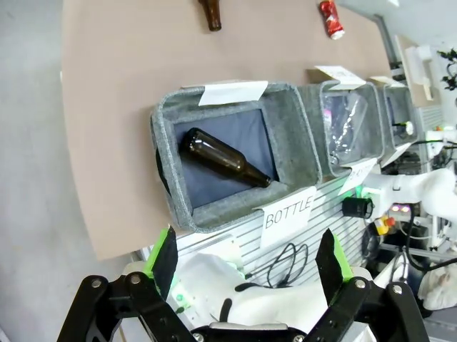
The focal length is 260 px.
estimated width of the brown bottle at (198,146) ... 5.2 cm
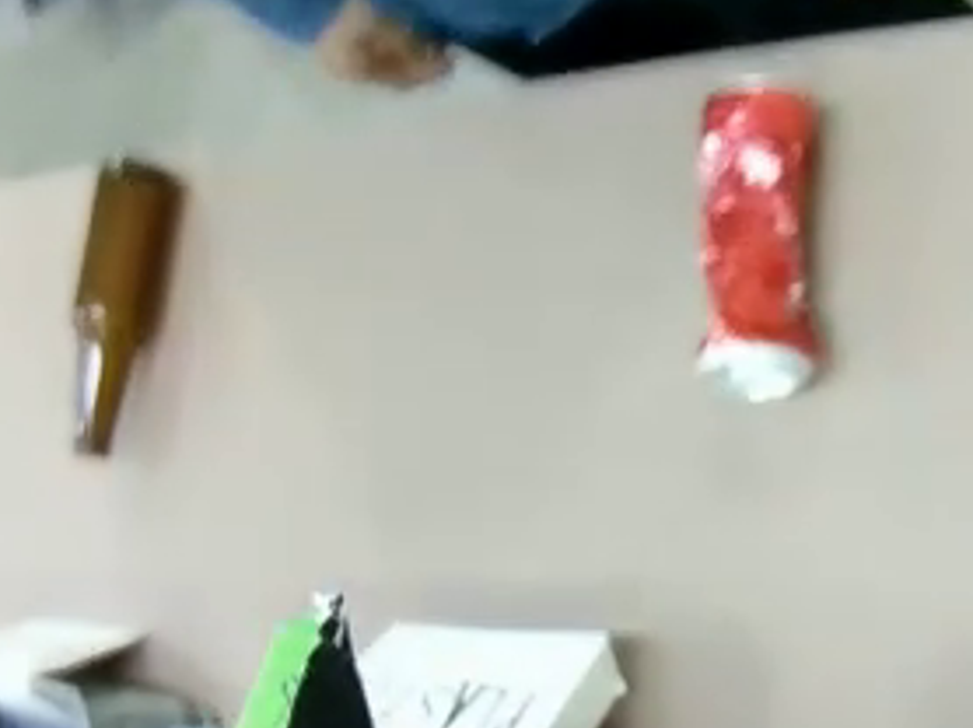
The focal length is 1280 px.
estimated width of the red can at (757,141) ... 4.4 cm
